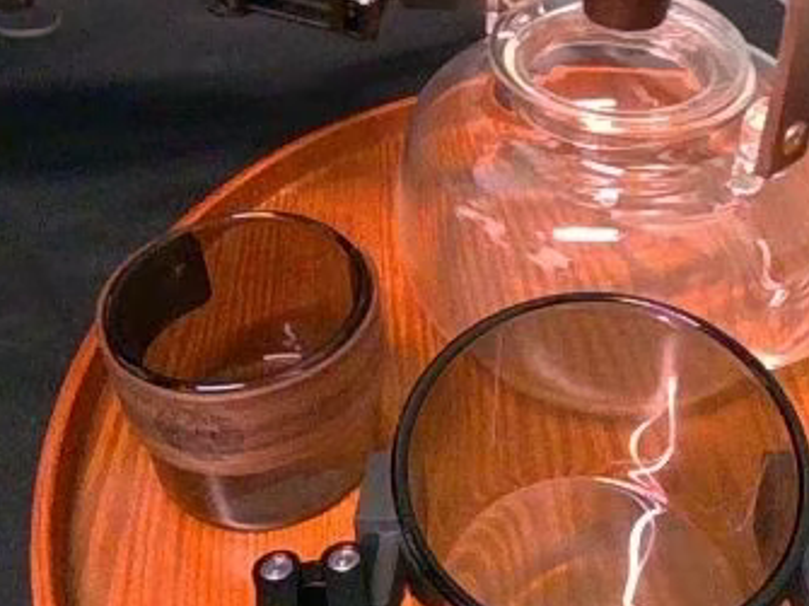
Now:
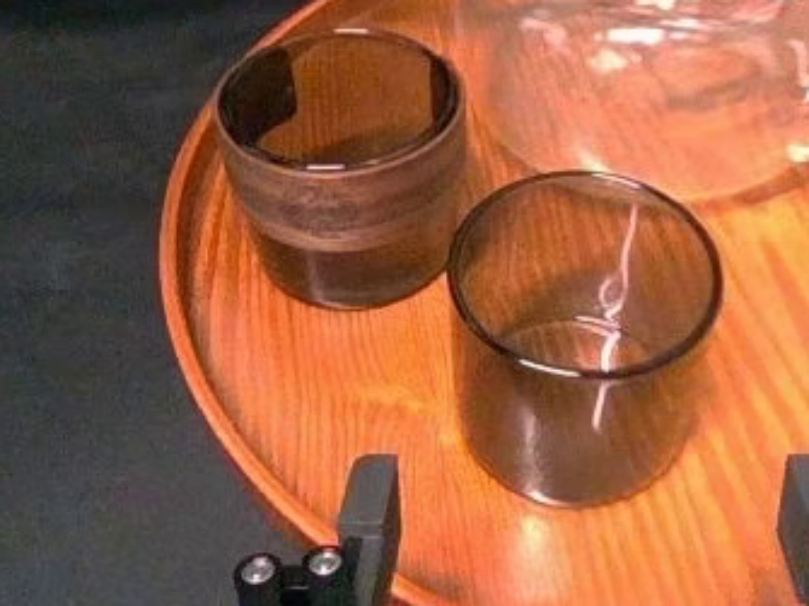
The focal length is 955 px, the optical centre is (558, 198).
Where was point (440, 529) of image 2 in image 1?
out of view
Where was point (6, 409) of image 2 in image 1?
out of view
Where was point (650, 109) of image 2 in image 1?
hidden
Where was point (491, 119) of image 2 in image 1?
[430, 306]
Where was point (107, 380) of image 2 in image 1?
out of view
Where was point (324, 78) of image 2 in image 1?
[243, 263]
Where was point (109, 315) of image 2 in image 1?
out of view
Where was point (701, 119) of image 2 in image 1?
hidden
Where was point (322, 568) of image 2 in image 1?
on the gripper
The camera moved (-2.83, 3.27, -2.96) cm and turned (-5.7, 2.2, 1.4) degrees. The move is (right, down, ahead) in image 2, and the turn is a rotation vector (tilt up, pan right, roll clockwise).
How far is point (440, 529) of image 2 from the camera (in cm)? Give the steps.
In image 1: out of view, so can't triangulate
Depth by eye ≈ 23.9 cm
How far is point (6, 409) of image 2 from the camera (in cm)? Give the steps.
In image 1: out of view, so can't triangulate
Depth by eye ≈ 26.5 cm
